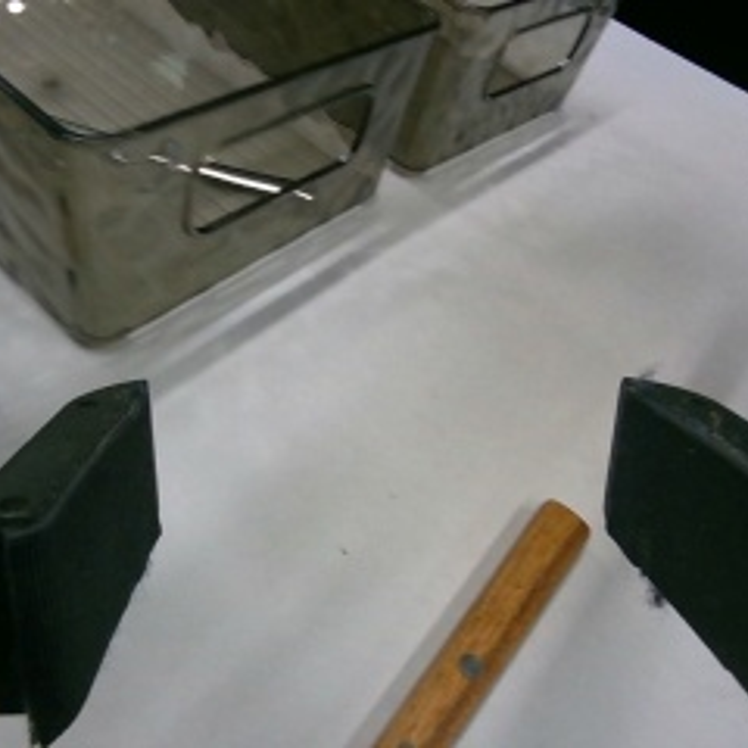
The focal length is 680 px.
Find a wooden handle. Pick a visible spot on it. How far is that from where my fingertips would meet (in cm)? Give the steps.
Where the fingertips would meet: at (391, 412), depth ≈ 11.2 cm
Wooden handle: at (447, 693), depth ≈ 15.9 cm
Ahead = object depth − fingertip depth = 15.9 − 11.2 = 4.7 cm
Right of the fingertips ≈ 1.8 cm
Down from the fingertips ≈ 6.9 cm
Total distance = √(ahead² + right² + down²) = √(4.7² + 1.8² + 6.9²) = 8.5 cm
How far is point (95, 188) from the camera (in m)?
0.17
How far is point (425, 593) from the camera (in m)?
0.18
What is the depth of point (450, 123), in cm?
29.3
